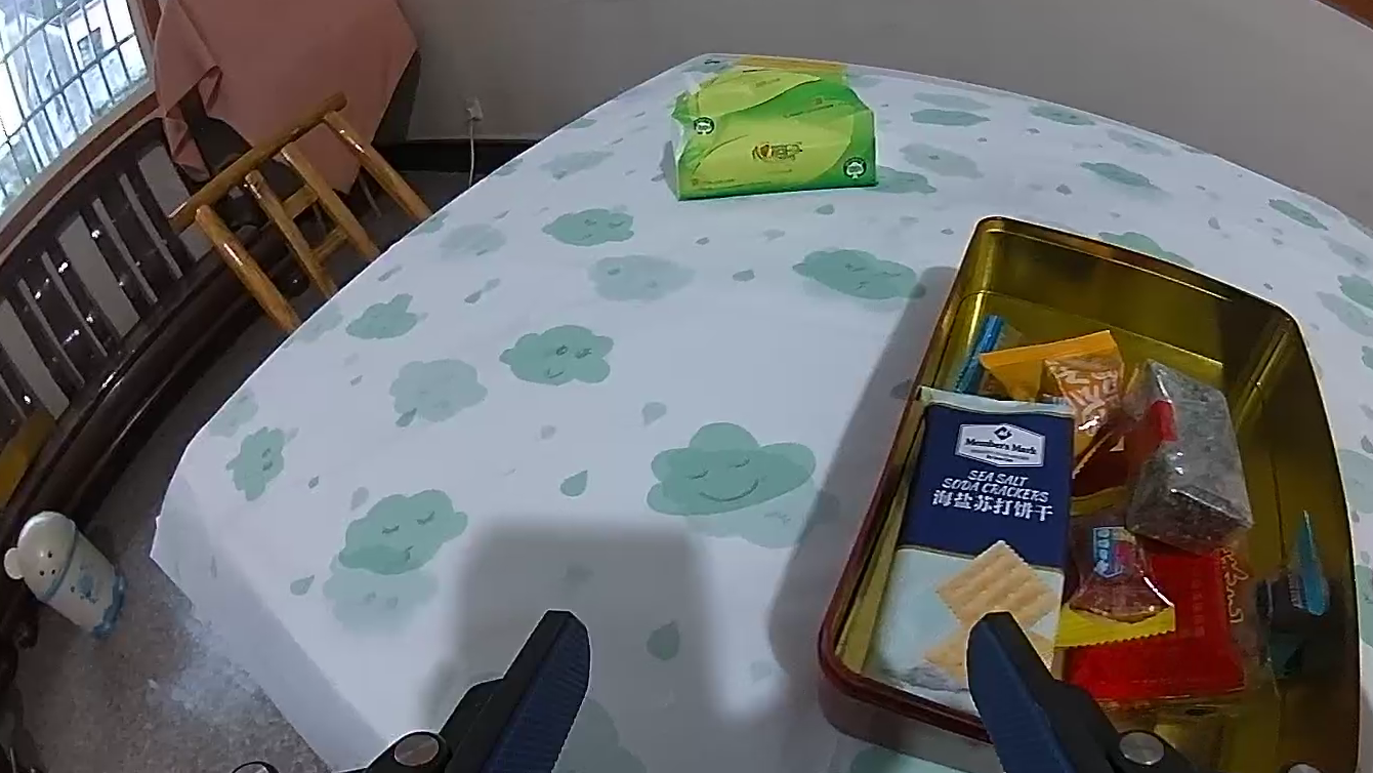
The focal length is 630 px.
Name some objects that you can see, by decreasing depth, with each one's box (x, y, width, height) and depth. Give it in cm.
1. green tissue pack: [673, 56, 204, 143], 37.0 cm
2. orange snack packet: [979, 330, 145, 128], 21.9 cm
3. blue cracker packet: [871, 389, 203, 321], 18.7 cm
4. red snack packet: [1064, 544, 183, 162], 15.8 cm

